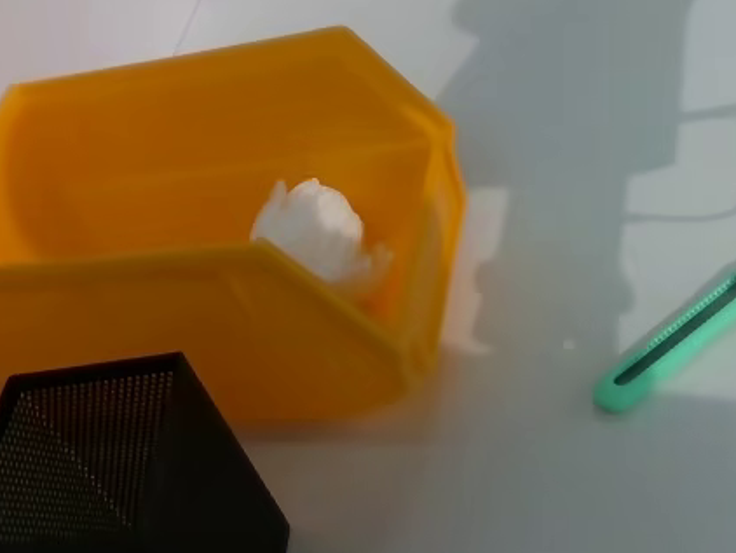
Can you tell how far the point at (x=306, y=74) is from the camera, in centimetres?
46.7
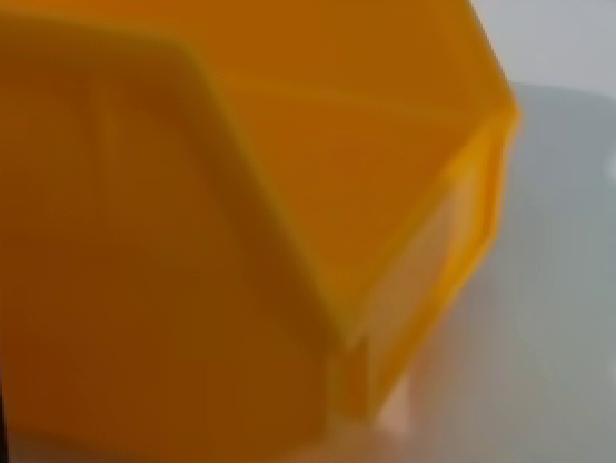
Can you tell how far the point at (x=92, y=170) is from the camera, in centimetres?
28.8
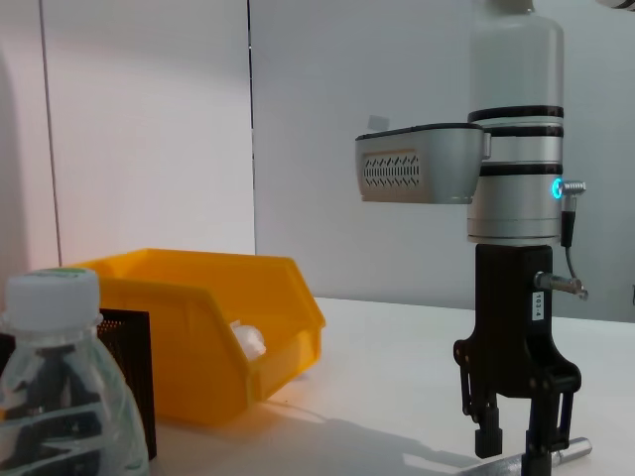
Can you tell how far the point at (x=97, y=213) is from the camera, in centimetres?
61.8
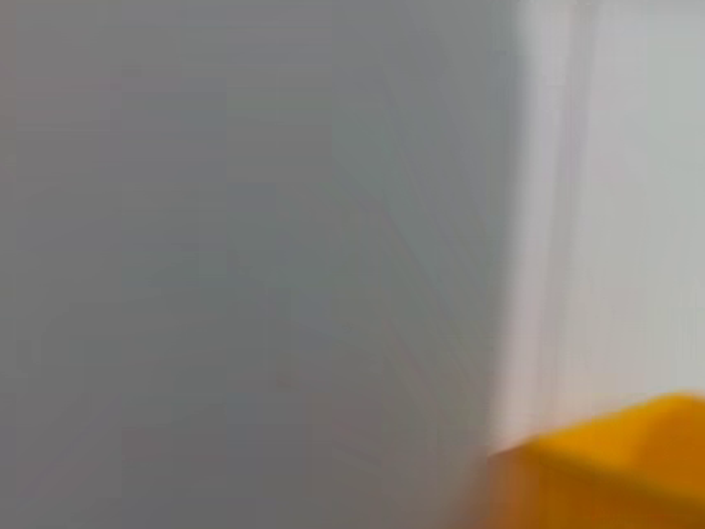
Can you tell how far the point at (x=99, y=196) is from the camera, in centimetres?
44.9
